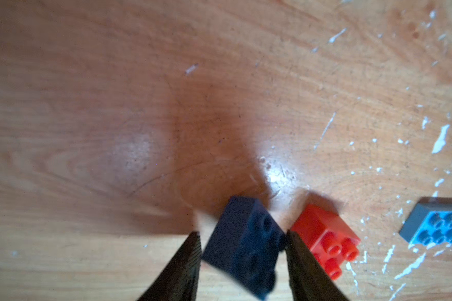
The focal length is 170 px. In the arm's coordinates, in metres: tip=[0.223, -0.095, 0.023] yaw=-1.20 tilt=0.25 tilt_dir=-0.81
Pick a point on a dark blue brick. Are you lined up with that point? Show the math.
Dark blue brick: pixel (247, 240)
Spot straight below the gripper: (240, 239)
Gap right in the image ≈ 0.001 m
Gap up in the image ≈ 0.014 m
Image right, in the arm's axes = (cos(yaw), sin(yaw)) = (cos(-1.20), sin(-1.20)) = (0.362, -0.932)
Image up, in the arm's axes = (-sin(yaw), cos(yaw)) = (0.932, 0.362)
Move = gap right * image right + gap up * image up = 0.001 * (0.362, -0.932) + 0.014 * (0.932, 0.362) = (0.013, 0.004) m
New position = tip + move = (0.223, -0.095) + (0.013, 0.004) = (0.236, -0.091) m
Length of the move = sqrt(0.013^2 + 0.004^2) = 0.014 m
Lined up (within 0.02 m)? 0.014 < 0.02, so yes
